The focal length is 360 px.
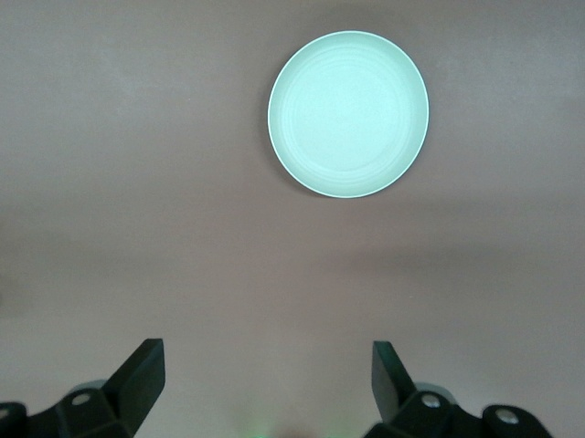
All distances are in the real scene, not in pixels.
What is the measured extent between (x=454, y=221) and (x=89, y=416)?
543 millimetres

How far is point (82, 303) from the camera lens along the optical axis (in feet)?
1.910

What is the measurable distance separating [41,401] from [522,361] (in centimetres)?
84.7

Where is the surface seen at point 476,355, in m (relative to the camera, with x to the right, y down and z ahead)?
(0.310, 0.231, 0.598)

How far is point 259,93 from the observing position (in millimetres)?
503

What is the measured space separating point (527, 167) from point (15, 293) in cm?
83.4

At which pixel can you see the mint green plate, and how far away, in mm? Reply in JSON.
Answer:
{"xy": [347, 113], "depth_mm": 502}

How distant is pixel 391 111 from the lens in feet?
1.640

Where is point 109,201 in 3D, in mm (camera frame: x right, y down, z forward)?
(-285, -30, 539)

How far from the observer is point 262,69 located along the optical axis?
1.625 ft

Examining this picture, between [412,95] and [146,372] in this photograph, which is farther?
[412,95]

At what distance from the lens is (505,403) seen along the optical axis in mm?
615

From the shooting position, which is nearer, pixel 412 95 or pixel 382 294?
pixel 412 95

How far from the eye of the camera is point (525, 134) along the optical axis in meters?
0.514

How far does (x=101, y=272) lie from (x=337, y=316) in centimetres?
39.2

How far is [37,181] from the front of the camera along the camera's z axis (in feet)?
1.743

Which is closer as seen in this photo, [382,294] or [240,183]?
[240,183]

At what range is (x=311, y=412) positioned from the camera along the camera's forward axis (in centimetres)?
63.1
